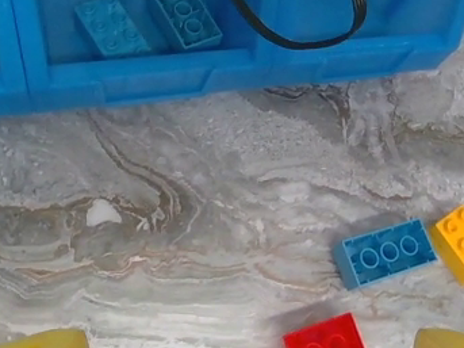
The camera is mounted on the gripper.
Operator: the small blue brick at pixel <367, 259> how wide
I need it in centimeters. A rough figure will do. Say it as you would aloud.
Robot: Three centimetres
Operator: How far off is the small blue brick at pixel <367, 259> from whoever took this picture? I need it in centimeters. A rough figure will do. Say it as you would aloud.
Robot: Thirty-six centimetres
